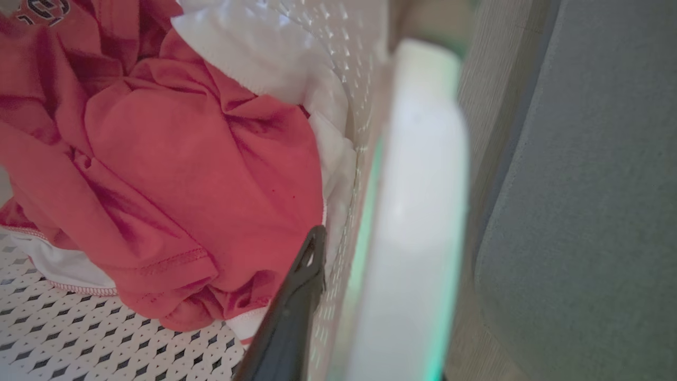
Q1. For this image, is the spot at (x=564, y=165) less than 20 in away from the camera?
A. No
B. Yes
A1. B

Q2. Tell me the distance from the viewpoint to the spot at (x=514, y=28).
A. 8.2 in
B. 15.5 in
A2. B

Q3. The spot at (x=497, y=38) or the spot at (x=575, y=271), farther from camera?
A. the spot at (x=497, y=38)
B. the spot at (x=575, y=271)
A3. A

Q4. Which has the lower depth value, the spot at (x=537, y=81) or the spot at (x=628, y=293)?
A. the spot at (x=537, y=81)
B. the spot at (x=628, y=293)
A4. B

Q5. What depth would a depth sensor at the camera report for the spot at (x=602, y=253)?
A. 4.2 in
B. 6.4 in
A5. B

